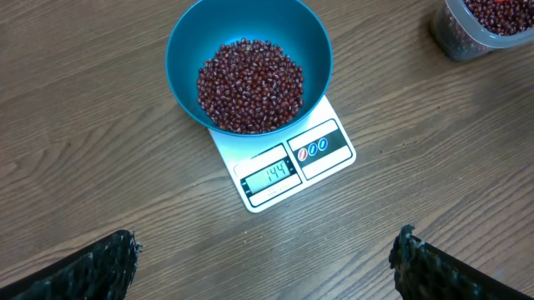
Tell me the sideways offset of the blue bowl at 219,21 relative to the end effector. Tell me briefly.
Around 5.6 cm to the left.
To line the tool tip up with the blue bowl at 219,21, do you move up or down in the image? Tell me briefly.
Nudge it up.
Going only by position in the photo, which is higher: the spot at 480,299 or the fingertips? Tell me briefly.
In the photo, the fingertips appear higher than the spot at 480,299.
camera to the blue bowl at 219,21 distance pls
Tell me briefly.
The blue bowl at 219,21 sits about 31.6 cm away.
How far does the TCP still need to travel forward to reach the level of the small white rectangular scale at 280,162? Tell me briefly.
Roughly 22.3 cm.
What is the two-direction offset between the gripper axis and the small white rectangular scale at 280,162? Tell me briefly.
Move 1.6 cm to the right and 8.8 cm down.
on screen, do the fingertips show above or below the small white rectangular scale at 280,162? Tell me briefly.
The fingertips appear below the small white rectangular scale at 280,162 in the photo.
